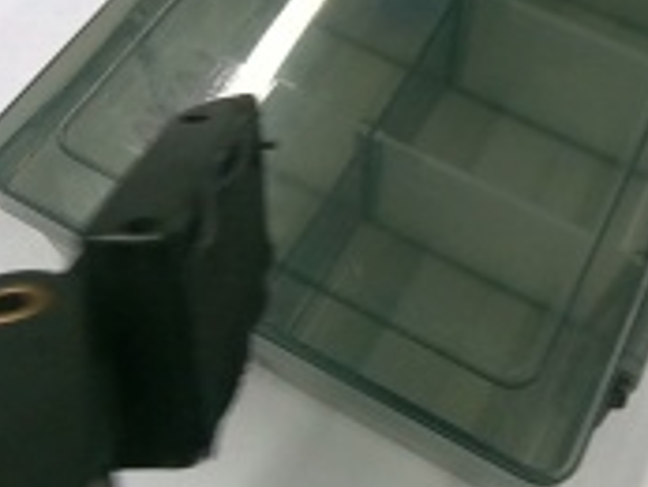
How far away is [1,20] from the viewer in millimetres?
245

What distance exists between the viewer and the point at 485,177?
21.7cm

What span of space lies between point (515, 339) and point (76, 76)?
0.388ft

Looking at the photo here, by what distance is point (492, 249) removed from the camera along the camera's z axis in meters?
0.19

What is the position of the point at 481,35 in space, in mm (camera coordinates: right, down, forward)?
(41, -53, 203)

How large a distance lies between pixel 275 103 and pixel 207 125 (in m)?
0.13

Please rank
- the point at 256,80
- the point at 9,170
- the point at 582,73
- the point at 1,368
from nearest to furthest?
the point at 1,368
the point at 9,170
the point at 582,73
the point at 256,80

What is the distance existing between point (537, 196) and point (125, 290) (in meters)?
0.15

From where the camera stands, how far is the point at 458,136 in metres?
0.22

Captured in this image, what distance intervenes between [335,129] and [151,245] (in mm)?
152

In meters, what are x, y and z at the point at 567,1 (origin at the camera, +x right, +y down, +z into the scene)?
(0.075, -0.074, 0.239)

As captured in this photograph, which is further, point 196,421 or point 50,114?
point 50,114

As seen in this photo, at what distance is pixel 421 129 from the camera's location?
224 mm

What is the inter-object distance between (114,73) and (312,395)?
0.286 feet

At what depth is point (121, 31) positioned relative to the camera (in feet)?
0.62

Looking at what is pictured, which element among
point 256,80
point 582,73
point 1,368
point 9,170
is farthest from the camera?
point 256,80

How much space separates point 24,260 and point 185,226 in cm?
14.6

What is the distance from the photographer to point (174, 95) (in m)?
0.20

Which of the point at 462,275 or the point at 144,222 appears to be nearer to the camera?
the point at 144,222

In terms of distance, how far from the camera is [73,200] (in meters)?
0.17

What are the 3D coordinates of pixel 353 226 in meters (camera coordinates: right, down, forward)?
(0.008, -0.005, 0.209)

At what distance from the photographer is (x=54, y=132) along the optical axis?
17.7 centimetres

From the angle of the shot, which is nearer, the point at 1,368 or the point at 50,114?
the point at 1,368
